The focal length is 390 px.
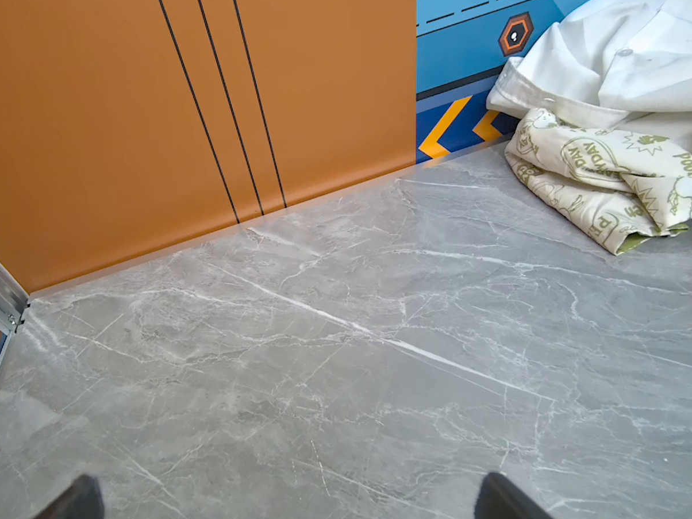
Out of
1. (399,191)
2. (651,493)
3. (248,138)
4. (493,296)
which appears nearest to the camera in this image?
(651,493)

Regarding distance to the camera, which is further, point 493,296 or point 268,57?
point 268,57

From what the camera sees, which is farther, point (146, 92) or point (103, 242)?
point (103, 242)

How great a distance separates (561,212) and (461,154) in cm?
18.9

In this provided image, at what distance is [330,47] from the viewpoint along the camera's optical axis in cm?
46.3

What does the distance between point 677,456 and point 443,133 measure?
1.407 feet

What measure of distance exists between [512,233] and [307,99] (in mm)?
280

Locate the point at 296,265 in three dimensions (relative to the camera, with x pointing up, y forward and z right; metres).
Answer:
(-0.007, 0.447, -0.061)

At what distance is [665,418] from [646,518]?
71 mm

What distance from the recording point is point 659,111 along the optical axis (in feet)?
1.390

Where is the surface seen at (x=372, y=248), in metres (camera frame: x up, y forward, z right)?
(0.012, 0.451, 0.026)

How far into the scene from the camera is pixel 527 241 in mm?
429

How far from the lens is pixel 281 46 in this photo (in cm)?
44.2

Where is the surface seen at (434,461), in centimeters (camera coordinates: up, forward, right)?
(-13.6, 28.5, 6.1)

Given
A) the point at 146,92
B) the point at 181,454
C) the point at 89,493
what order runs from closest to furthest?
the point at 89,493
the point at 181,454
the point at 146,92

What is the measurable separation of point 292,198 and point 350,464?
365 millimetres

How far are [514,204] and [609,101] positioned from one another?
130 mm

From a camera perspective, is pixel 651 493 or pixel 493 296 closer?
pixel 651 493

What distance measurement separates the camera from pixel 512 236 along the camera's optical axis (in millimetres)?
438

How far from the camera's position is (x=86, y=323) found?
1.373 ft

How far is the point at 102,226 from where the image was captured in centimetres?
48.5

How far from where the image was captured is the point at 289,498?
0.896 feet

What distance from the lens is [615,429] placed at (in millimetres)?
292
